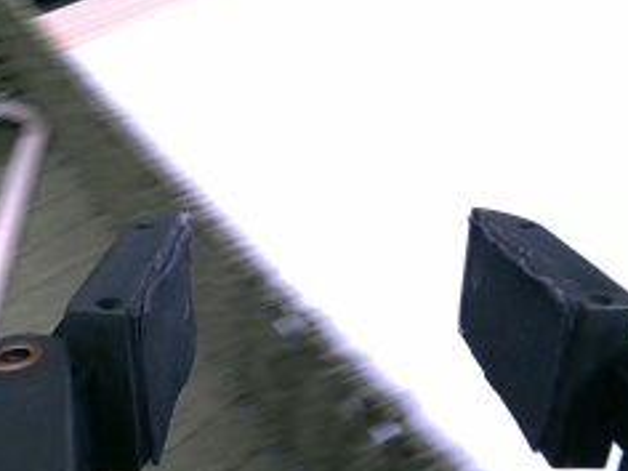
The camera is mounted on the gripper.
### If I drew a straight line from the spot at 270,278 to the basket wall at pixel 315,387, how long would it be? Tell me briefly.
Roughly 3.9 cm in a straight line.

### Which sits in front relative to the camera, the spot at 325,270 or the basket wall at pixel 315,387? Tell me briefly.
Looks like the basket wall at pixel 315,387.

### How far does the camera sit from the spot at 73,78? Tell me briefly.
Depth: 23.9 cm.

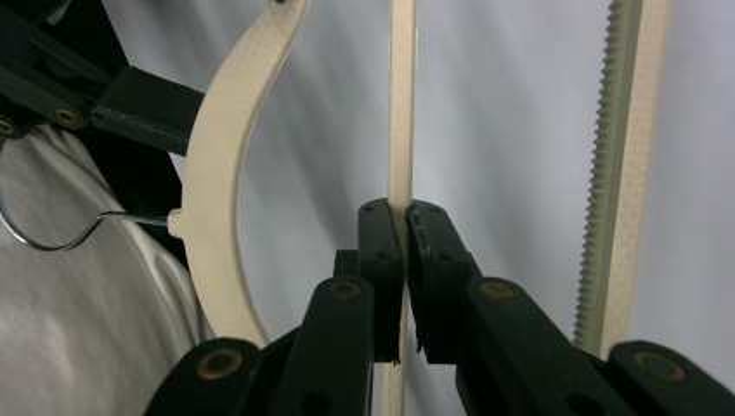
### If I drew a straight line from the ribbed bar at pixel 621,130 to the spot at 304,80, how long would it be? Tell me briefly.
Roughly 13.4 cm in a straight line.

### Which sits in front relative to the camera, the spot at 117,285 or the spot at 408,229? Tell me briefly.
Looks like the spot at 408,229.

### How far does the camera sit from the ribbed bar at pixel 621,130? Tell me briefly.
Depth: 7.7 cm.

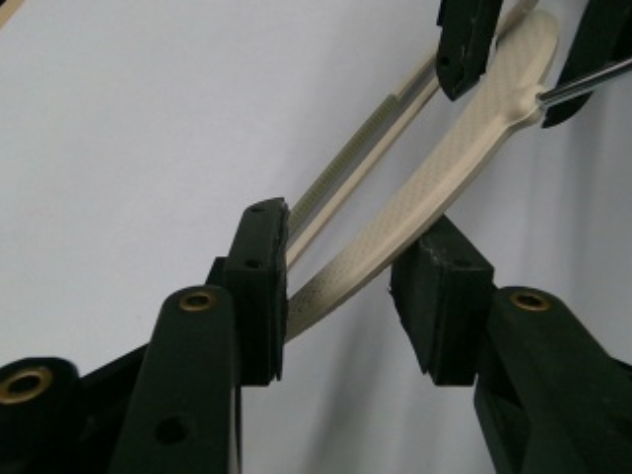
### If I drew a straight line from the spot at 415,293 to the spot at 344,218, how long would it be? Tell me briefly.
Roughly 11.0 cm in a straight line.

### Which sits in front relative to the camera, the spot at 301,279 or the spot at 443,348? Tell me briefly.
Looks like the spot at 443,348.

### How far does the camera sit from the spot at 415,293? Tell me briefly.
Depth: 9.1 cm.

